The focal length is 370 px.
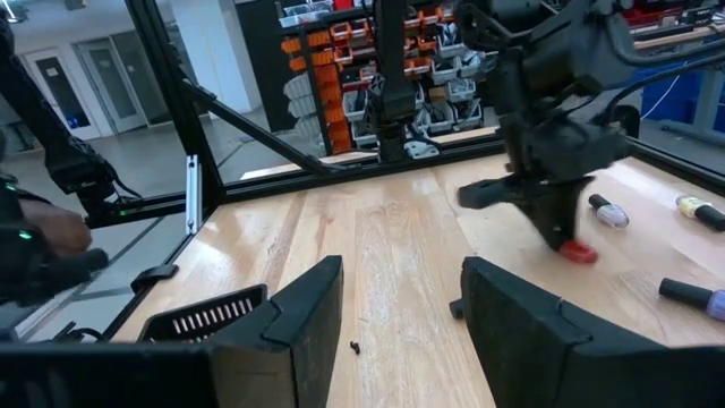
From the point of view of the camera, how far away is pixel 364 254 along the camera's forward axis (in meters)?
0.466

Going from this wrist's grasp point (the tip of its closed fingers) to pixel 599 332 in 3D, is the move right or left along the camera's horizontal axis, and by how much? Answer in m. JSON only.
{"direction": "right", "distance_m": 0.029}

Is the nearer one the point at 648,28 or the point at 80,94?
the point at 648,28

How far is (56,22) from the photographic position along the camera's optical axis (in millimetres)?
4291

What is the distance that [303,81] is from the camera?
279.5cm

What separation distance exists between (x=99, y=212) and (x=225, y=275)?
0.449m

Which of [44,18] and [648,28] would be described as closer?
[648,28]

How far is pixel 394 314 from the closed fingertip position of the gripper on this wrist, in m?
0.265

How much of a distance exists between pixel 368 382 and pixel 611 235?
312mm

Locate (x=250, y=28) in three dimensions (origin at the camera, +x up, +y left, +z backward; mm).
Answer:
(1682, 1085, -3462)

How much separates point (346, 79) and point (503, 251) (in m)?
2.401

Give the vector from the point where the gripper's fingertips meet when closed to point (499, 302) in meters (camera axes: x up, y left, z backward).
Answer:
(-0.003, -0.019, 0.028)

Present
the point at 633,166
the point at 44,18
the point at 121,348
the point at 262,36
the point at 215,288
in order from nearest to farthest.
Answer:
the point at 121,348 < the point at 215,288 < the point at 633,166 < the point at 262,36 < the point at 44,18

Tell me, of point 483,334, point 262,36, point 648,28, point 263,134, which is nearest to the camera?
point 483,334

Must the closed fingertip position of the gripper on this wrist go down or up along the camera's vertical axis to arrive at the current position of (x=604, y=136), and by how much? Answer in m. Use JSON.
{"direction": "up", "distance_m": 0.079}

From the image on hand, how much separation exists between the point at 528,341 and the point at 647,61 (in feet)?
1.056

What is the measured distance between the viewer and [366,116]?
68.7 cm

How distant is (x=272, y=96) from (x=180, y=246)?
3391mm

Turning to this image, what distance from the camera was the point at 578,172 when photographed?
0.324 meters

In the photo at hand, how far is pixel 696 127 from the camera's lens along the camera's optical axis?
2567mm

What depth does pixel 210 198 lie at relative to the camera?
716mm

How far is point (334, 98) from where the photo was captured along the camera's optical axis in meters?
2.674

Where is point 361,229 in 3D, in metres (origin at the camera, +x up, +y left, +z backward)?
(-0.034, 0.005, -0.529)

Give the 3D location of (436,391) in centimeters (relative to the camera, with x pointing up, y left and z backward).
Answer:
(-14.1, -5.4, -27.6)

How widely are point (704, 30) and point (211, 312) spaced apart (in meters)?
2.821

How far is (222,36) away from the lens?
14.657 ft

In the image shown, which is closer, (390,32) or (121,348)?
(121,348)
